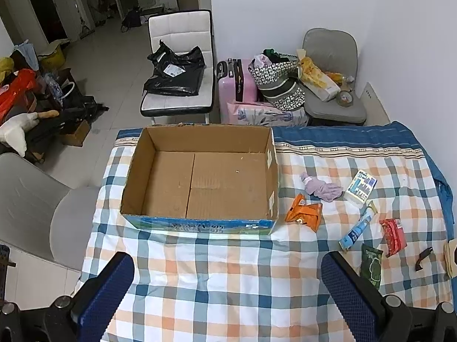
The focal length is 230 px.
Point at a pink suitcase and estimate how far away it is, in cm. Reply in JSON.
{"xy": [238, 87], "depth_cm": 123.5}
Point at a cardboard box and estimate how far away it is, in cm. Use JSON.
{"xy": [203, 179], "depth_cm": 60.6}
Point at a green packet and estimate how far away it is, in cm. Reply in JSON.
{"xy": [369, 255], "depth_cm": 46.9}
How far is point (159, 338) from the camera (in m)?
0.41
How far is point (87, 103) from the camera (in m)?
1.64
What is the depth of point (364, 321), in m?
0.07
